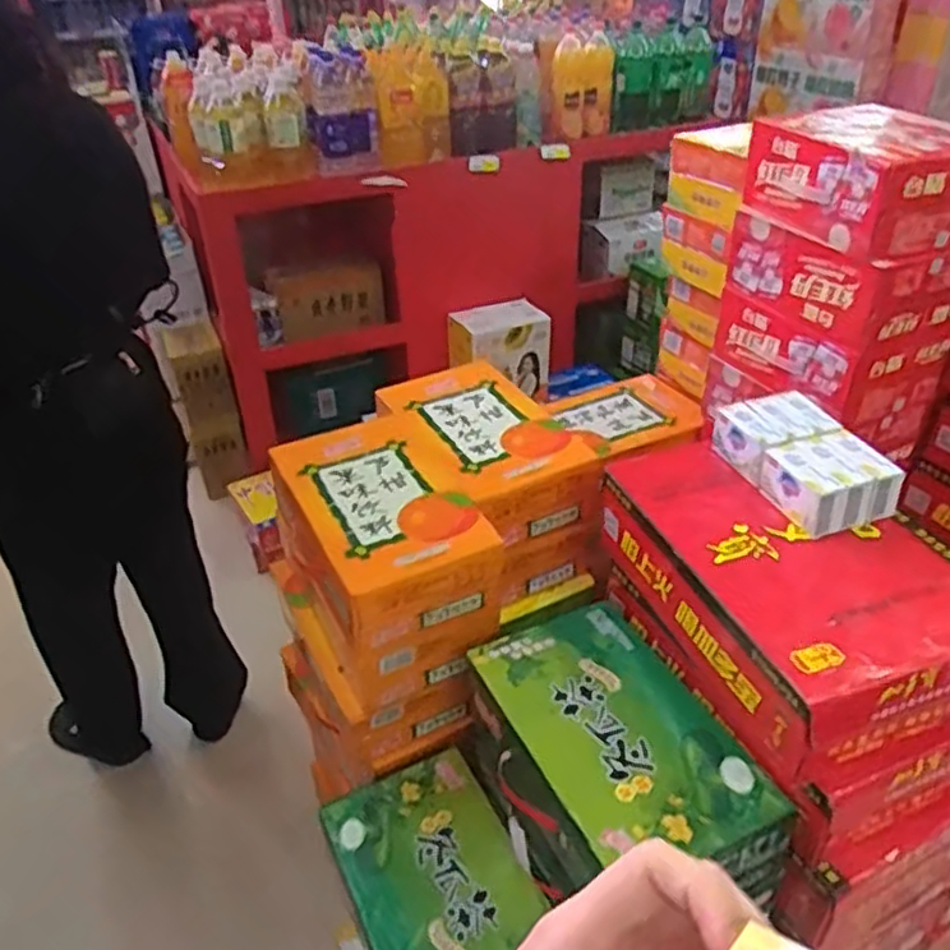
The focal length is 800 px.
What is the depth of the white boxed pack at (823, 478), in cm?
91.4
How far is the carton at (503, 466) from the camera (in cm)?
127.6
